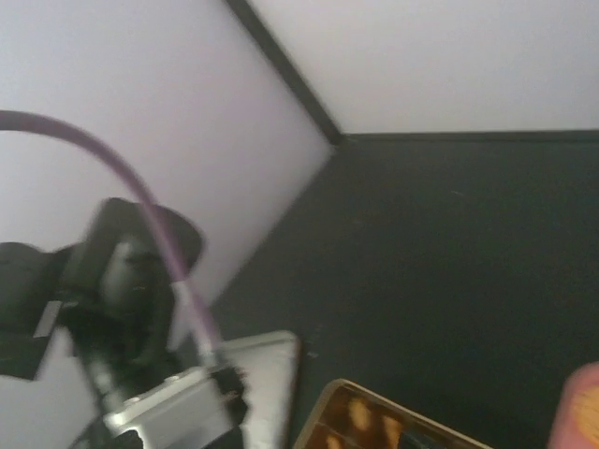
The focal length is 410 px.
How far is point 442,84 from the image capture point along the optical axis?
0.617 metres

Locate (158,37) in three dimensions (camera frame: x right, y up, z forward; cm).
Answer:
(-24.3, 32.2, 67.7)

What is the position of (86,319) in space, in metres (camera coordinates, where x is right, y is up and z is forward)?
(-0.127, -0.057, 0.231)

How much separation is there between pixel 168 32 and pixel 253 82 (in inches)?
7.25

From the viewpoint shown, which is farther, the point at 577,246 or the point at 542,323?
the point at 577,246

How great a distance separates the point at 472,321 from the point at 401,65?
1.310ft

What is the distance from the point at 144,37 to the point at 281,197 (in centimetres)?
40.4

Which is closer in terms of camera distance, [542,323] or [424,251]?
[542,323]

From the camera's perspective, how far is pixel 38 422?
0.671 metres

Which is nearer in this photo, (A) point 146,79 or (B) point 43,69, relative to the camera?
(B) point 43,69

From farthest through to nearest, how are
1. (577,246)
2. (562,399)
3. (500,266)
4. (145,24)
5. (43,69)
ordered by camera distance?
1. (145,24)
2. (43,69)
3. (500,266)
4. (577,246)
5. (562,399)

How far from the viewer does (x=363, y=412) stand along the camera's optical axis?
0.406 m

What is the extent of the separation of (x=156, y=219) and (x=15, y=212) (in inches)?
19.86

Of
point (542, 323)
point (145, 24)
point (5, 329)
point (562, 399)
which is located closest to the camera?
point (5, 329)

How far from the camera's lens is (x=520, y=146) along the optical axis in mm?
564

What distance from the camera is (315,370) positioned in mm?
514

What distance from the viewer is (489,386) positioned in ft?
1.277

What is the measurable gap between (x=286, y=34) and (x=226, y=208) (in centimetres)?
34.6

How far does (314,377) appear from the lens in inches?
20.02

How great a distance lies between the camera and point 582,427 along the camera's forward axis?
32.4cm

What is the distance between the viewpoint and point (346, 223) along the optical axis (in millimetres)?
673

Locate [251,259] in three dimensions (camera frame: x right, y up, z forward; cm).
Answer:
(-9.3, -6.7, 77.3)

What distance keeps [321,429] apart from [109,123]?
566mm
